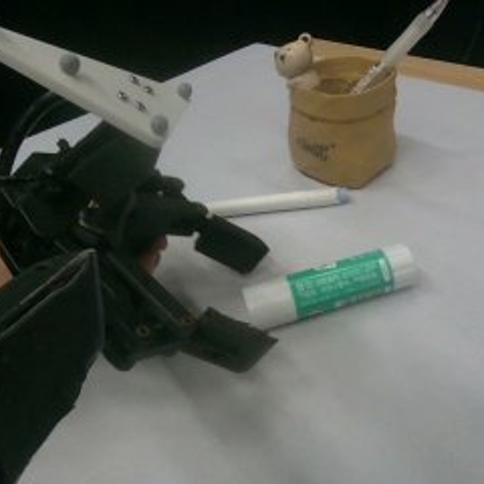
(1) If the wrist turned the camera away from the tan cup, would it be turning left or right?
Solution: Left.
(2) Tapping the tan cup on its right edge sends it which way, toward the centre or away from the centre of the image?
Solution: Toward the centre.
